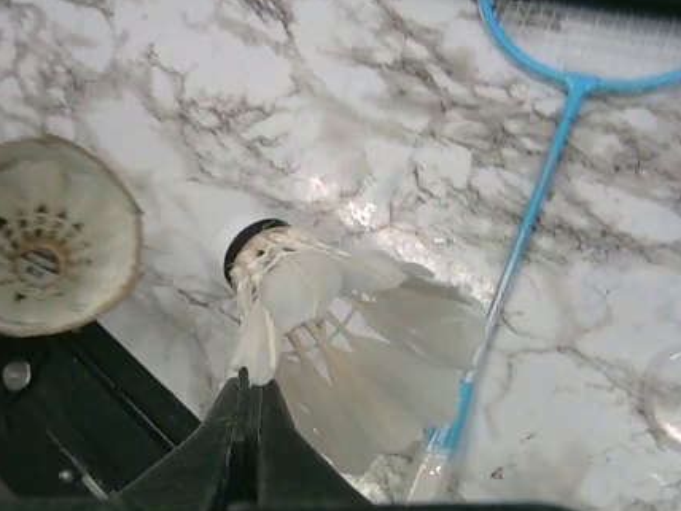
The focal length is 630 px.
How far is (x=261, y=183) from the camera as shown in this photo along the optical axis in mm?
495

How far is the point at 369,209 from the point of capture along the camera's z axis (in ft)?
1.520

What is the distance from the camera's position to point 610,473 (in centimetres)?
37.7

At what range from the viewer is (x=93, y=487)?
468mm

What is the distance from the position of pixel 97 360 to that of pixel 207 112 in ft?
0.748

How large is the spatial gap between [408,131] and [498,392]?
19.6 centimetres

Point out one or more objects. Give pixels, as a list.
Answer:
- white feather shuttlecock [347, 336]

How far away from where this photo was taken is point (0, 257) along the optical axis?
0.217 meters

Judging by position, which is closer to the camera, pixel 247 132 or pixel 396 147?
pixel 396 147

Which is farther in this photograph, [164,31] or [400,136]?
[164,31]

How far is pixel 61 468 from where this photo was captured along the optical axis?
0.482 m

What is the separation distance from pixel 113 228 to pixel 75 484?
0.343 metres

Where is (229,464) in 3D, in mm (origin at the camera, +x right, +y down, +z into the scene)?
(-16, 30, 88)

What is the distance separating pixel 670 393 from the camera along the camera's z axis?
0.379 metres

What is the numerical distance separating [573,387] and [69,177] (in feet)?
1.045

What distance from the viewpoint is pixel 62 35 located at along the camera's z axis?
60.1 centimetres

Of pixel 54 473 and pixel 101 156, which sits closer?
pixel 54 473

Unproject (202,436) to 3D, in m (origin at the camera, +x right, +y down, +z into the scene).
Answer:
(-0.023, 0.030, 0.100)
